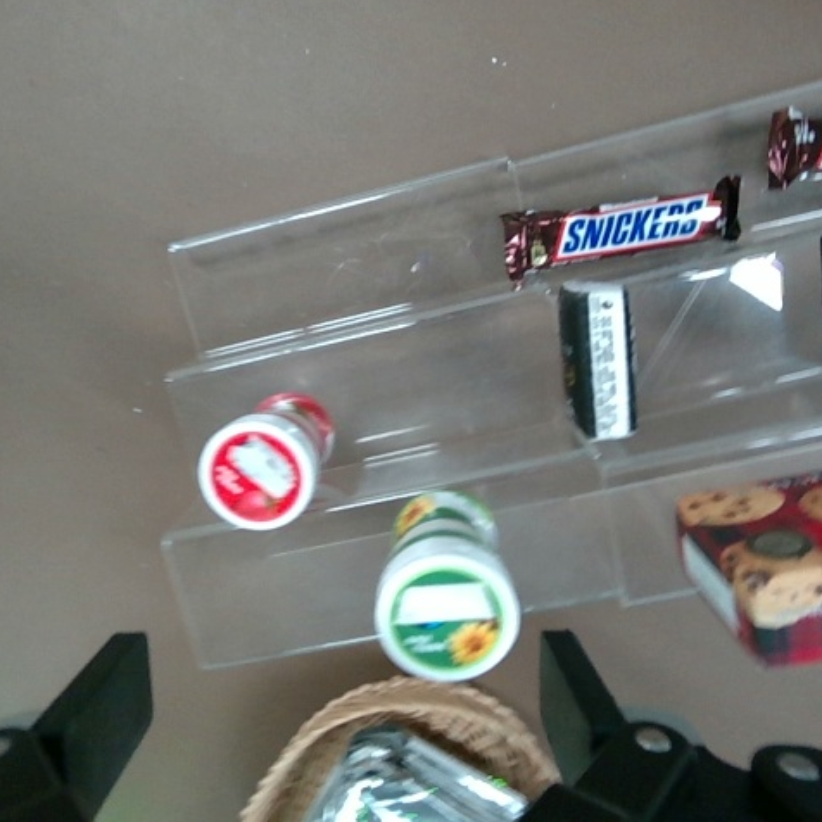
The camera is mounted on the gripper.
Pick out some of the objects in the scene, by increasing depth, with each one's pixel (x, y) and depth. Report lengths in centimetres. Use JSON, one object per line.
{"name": "green white round container", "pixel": [448, 608], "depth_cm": 25.6}
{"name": "red white round container", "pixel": [259, 472], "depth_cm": 31.7}
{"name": "Snickers chocolate bar", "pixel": [596, 334], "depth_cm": 32.1}
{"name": "Snickers chocolate bar", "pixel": [536, 240], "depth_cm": 41.2}
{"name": "silver foil packet", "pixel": [385, 772], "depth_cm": 44.7}
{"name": "woven basket", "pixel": [465, 722], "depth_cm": 49.5}

